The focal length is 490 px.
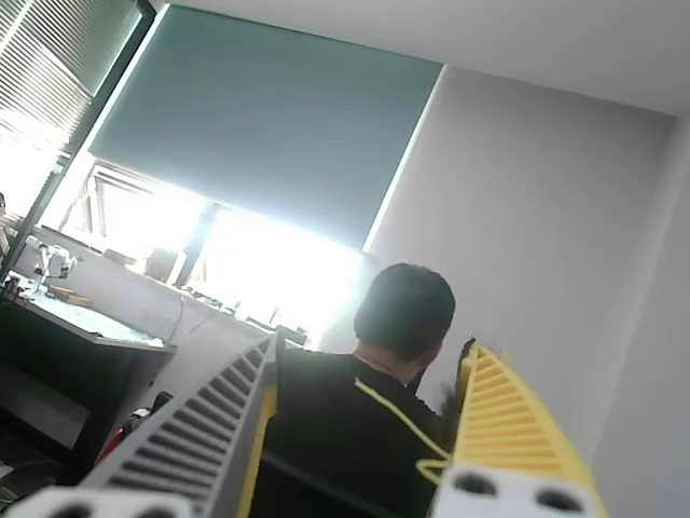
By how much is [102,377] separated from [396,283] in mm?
1490

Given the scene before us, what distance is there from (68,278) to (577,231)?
6.821 feet

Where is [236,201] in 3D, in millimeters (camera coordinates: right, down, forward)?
(-385, -206, 1950)

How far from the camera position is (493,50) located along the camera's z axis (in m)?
1.681

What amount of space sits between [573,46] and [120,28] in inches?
67.21

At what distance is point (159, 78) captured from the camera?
2.167m

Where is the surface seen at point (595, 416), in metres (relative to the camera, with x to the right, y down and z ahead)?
(0.790, 0.490, 1.482)

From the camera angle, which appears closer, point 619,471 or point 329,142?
point 619,471

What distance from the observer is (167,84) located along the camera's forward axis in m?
2.148

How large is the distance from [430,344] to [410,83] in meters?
1.274

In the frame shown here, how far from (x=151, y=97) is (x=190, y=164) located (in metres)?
0.390

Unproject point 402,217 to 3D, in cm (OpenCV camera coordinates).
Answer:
(25.2, -12.9, 178.0)

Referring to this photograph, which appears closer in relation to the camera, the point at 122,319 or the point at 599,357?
the point at 599,357

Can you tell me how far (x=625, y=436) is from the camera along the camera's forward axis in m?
1.378

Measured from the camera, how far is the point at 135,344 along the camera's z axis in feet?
5.800

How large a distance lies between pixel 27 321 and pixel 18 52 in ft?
3.512

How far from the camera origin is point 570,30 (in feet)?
4.788

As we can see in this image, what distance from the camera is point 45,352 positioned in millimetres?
2021

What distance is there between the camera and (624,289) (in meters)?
1.545

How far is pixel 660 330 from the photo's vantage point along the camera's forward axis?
4.551 ft

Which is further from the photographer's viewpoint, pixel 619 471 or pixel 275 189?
pixel 275 189
